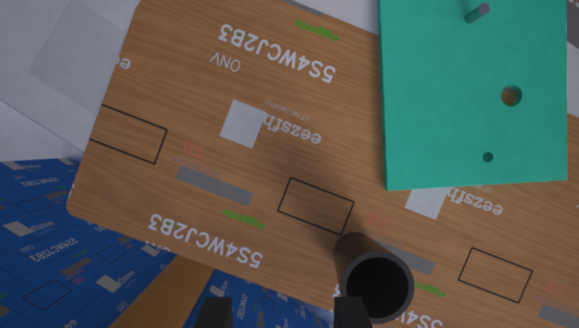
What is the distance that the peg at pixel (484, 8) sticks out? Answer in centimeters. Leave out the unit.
2.0
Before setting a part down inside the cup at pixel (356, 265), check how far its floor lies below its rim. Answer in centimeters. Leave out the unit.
6.5
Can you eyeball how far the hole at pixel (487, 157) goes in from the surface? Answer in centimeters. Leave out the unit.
0.6
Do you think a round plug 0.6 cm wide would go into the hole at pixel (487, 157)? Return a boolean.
true
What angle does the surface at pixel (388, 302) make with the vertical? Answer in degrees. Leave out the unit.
4
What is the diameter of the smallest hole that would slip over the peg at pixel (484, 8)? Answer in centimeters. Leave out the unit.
0.9
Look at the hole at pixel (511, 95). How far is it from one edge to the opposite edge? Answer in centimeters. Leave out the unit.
1.8
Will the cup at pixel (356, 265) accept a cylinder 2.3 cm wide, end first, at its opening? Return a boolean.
true
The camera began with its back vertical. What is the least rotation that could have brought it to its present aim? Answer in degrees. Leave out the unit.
86
